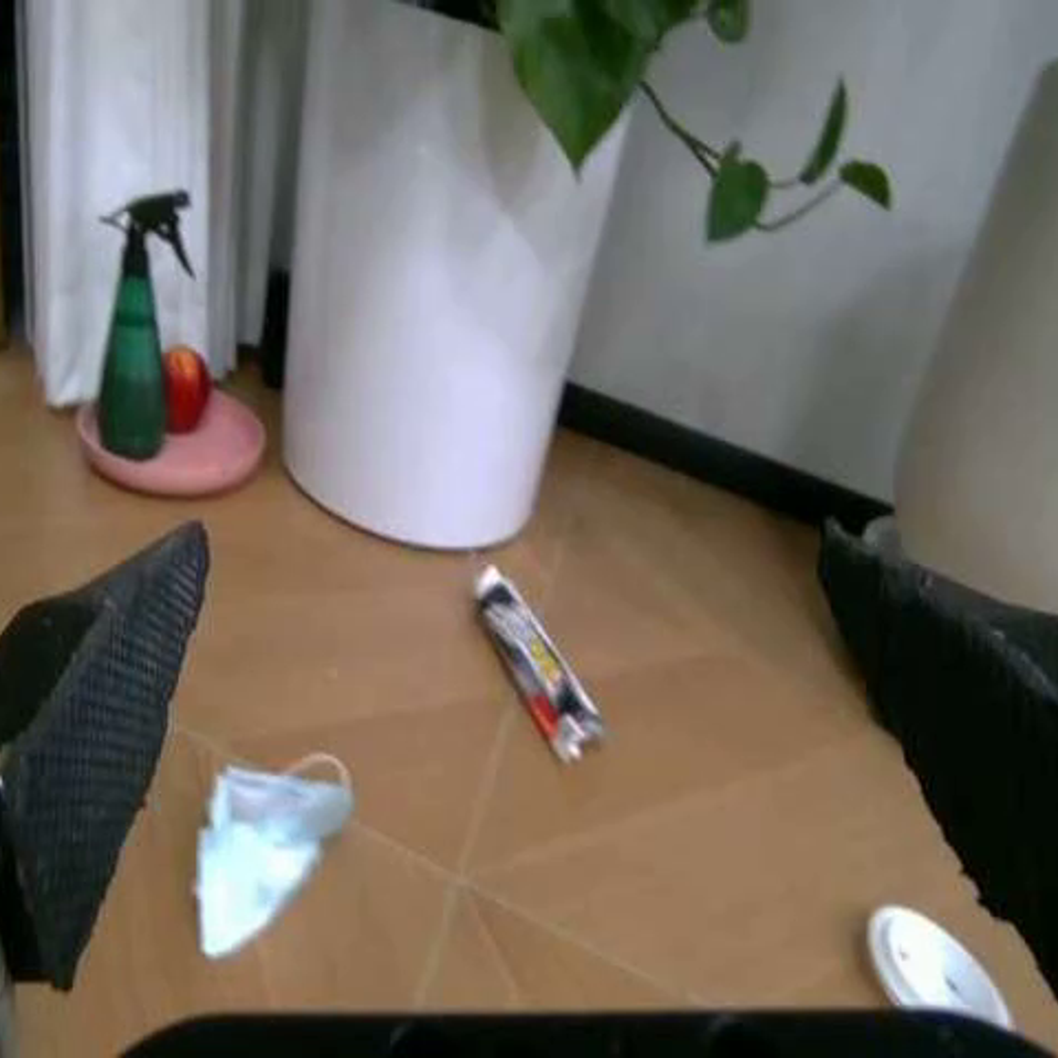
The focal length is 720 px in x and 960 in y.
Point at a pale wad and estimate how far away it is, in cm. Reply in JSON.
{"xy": [267, 836], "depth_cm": 47.5}
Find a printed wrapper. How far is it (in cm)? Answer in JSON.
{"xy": [536, 666], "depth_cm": 67.1}
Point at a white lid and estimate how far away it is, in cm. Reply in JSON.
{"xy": [931, 964], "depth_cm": 53.1}
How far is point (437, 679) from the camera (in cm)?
67.4
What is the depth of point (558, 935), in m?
0.50
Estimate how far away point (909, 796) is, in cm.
69.8
